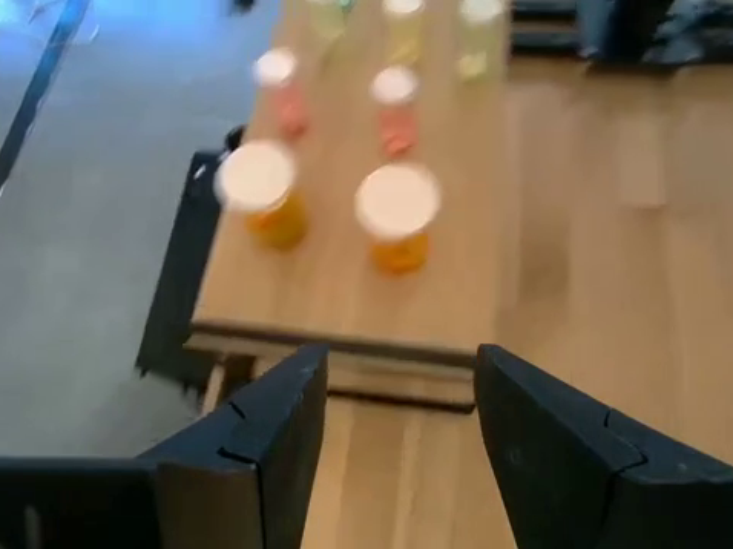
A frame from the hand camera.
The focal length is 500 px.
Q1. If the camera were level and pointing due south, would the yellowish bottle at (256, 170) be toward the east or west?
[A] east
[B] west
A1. A

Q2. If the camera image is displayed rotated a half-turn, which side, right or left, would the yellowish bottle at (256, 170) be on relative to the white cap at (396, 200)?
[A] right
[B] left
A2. A

